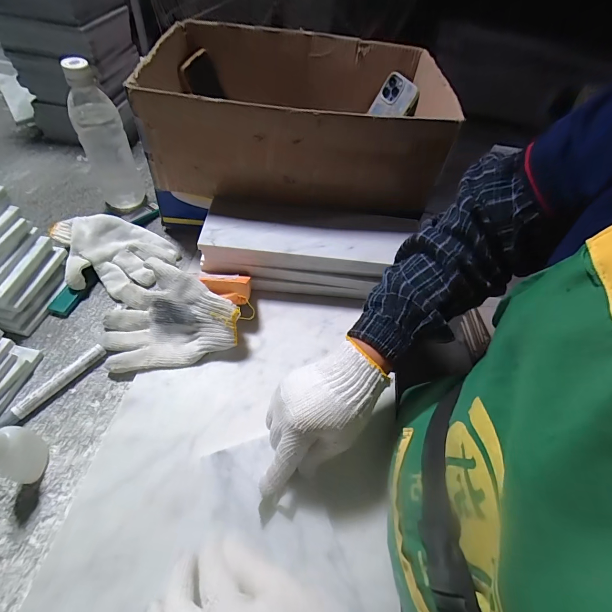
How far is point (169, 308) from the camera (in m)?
0.377
